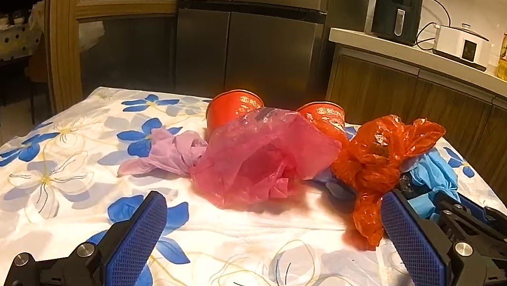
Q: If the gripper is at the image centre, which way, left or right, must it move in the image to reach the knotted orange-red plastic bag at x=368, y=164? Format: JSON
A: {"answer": "right"}
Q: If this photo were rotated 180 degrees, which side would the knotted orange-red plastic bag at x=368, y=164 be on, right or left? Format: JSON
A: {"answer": "left"}
